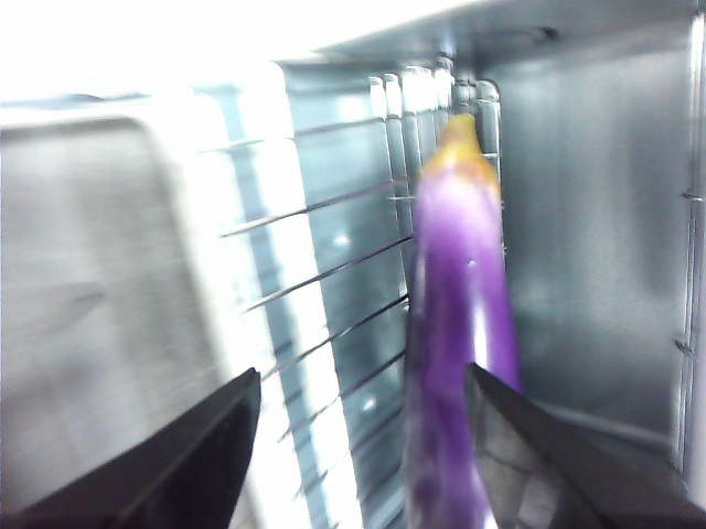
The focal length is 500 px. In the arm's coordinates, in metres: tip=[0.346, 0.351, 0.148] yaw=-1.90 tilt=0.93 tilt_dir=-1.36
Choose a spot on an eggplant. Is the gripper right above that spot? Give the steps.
Eggplant: pixel (458, 332)
Going straight down, the gripper lands at: (145, 345)
Error right in the picture ≈ 0.062 m
Error up in the picture ≈ 0.008 m
Picture right, in the arm's axes = (cos(yaw), sin(yaw)) = (cos(-1.90), sin(-1.90)) = (-0.323, -0.946)
Picture up, in the arm's axes = (-sin(yaw), cos(yaw)) = (0.946, -0.323)
Move = error right × picture right + error up × picture up = 0.062 × (-0.323, -0.946) + 0.008 × (0.946, -0.323) = (-0.012, -0.061) m
New position = tip + move = (0.346, 0.351) + (-0.012, -0.061) = (0.334, 0.290) m
Distance to move = √((-0.012)² + (-0.061)²) = 0.062 m
Lined up (within 0.02 m)? 0.062 ≥ 0.02, so no
